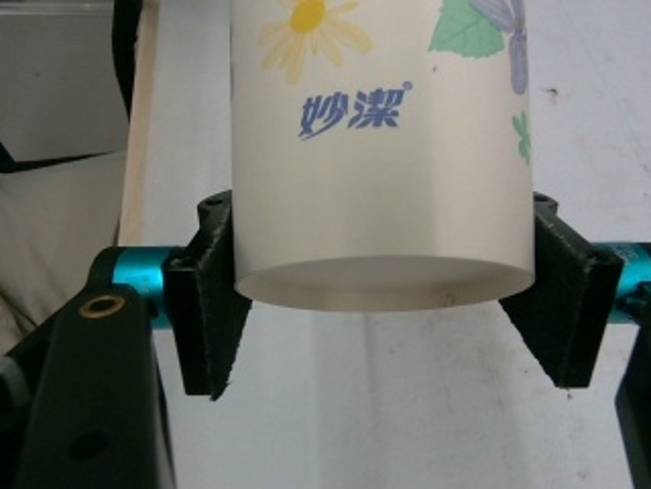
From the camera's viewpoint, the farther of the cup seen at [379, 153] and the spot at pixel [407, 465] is the spot at pixel [407, 465].
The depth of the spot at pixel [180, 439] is 0.193 m.
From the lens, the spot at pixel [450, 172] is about 0.070 m away.
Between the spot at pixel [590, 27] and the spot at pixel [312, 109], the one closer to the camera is the spot at pixel [312, 109].
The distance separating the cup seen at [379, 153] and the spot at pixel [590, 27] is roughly 0.343 m.
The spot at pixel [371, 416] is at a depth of 0.196 m.
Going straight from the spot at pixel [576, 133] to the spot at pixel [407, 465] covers 0.220 m.
